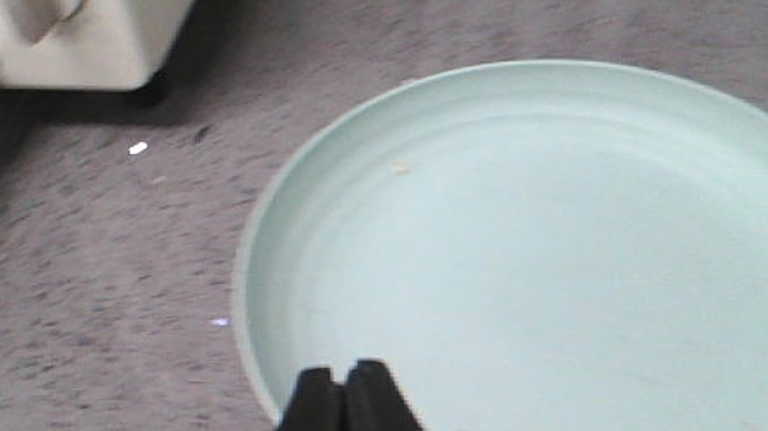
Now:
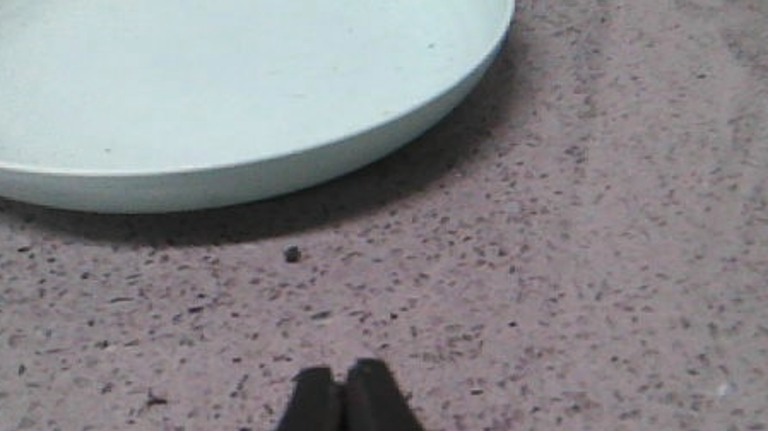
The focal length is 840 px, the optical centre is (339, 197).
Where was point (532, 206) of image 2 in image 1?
out of view
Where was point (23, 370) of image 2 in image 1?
out of view
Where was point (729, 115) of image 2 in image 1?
out of view
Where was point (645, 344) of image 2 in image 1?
out of view
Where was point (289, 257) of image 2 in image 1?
out of view
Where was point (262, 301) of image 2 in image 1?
out of view
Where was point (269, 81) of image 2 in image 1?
[619, 347]
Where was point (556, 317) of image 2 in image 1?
out of view
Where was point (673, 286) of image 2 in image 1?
out of view
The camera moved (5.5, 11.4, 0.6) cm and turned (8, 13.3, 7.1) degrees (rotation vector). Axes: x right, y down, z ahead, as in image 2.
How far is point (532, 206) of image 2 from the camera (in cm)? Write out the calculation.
Match in image 1: out of view, so can't triangulate
Depth ≈ 21.8 cm
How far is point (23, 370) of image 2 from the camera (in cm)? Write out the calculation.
Match in image 1: out of view, so can't triangulate
Depth ≈ 17.7 cm
